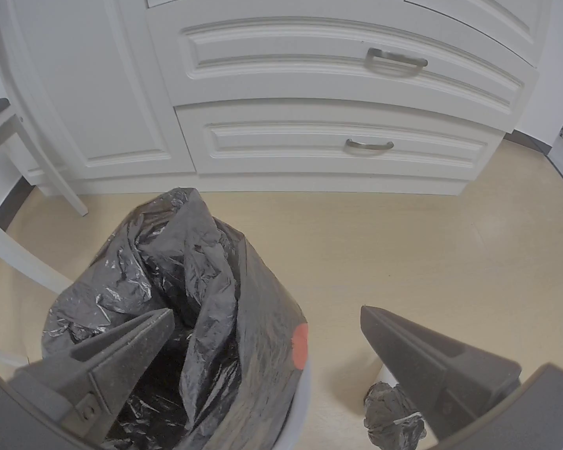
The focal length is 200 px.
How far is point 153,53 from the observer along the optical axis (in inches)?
9.06

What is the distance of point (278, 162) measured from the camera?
0.447 meters

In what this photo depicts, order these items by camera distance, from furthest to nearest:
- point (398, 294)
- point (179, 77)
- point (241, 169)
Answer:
1. point (241, 169)
2. point (398, 294)
3. point (179, 77)

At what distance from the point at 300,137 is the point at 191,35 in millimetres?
274

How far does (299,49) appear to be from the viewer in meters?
0.246

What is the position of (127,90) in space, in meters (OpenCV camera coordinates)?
(-0.294, -0.256, 0.275)

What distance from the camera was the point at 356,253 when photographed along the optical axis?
44.4 cm

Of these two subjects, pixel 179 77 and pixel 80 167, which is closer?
pixel 179 77

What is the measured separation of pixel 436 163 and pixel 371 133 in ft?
0.712

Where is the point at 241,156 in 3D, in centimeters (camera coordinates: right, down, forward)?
(-8.8, -15.2, 42.9)

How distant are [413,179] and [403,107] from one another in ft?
0.773

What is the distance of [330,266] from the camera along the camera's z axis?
16.80 inches

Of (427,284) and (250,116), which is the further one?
(427,284)

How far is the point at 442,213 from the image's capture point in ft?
1.678

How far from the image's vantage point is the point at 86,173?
0.436m

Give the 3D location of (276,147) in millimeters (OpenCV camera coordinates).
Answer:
(-8, -165, 416)

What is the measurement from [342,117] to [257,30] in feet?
0.711

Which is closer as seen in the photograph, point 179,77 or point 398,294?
point 179,77

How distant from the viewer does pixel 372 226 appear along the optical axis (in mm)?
486

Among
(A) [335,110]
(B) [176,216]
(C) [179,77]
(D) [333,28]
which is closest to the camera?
(B) [176,216]

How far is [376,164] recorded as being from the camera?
45.0cm

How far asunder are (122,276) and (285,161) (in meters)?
0.385

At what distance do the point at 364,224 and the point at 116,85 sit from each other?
626mm
